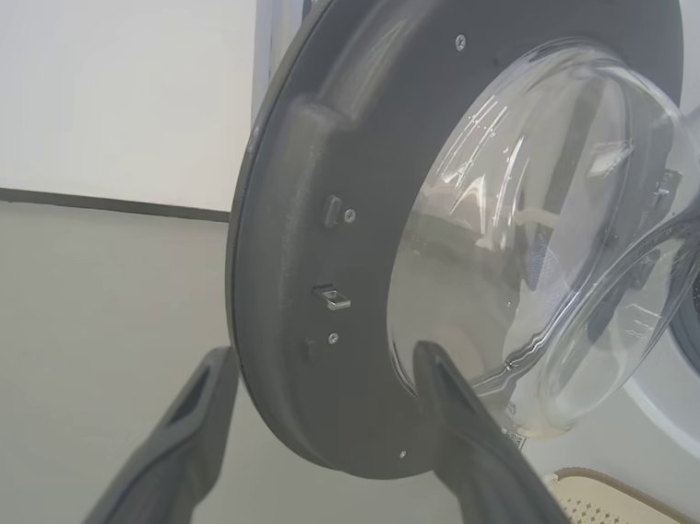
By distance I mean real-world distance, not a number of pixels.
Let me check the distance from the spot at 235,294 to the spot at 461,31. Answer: Approx. 0.177 m
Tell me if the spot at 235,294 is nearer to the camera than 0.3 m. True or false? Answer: True
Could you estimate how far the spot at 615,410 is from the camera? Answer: Approx. 0.561 m
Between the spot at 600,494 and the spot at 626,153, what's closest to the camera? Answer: The spot at 626,153
